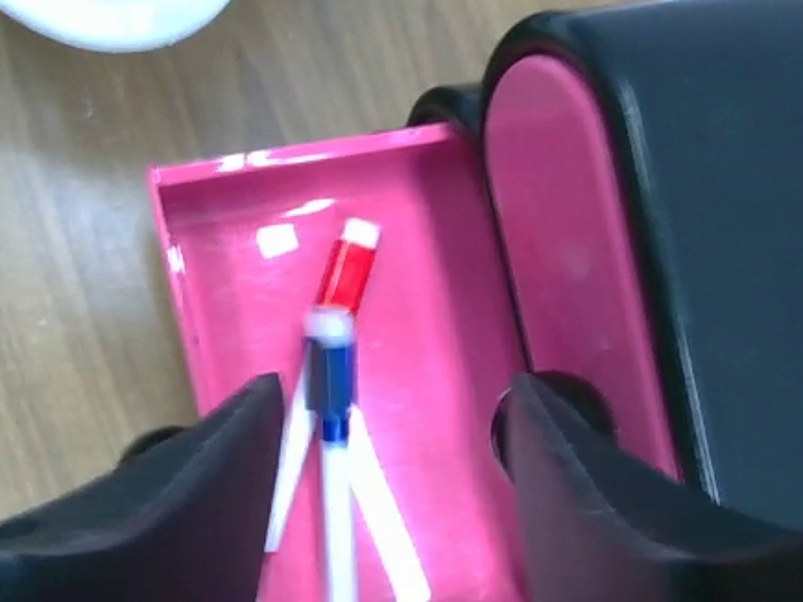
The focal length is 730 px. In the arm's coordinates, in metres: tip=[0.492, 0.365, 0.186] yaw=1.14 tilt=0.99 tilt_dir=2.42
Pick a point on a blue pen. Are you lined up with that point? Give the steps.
Blue pen: at (331, 324)
Where the gripper would land if lowered vertically: (303, 376)
Offset right in the picture ~ 0.006 m
Offset up in the picture ~ 0.016 m
Picture right, in the arm's axes = (cos(yaw), sin(yaw)) = (cos(1.14), sin(1.14)) = (0.418, 0.909)
Picture up, in the arm's axes = (-sin(yaw), cos(yaw)) = (-0.909, 0.418)
Move = offset right * picture right + offset up * picture up = 0.006 * (0.418, 0.909) + 0.016 * (-0.909, 0.418) = (-0.012, 0.012) m
Goal = tip + move = (0.492, 0.365) + (-0.012, 0.012) = (0.480, 0.377) m
Length of the move = sqrt((-0.012)**2 + 0.012**2) = 0.017 m
Lined up (within 0.02 m)? 0.017 < 0.02, so yes
